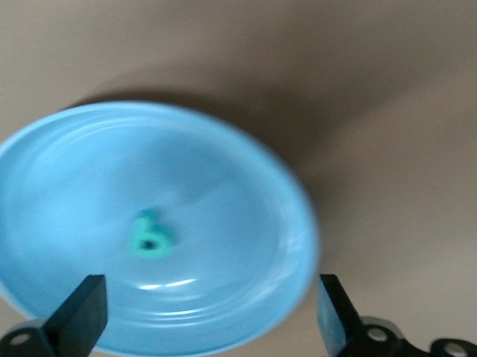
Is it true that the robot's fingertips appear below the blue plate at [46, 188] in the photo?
yes

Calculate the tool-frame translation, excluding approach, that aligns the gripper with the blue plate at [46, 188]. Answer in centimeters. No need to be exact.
left 10 cm, up 3 cm

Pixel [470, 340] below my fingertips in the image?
yes

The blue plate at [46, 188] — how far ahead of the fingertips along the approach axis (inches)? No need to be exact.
2 in

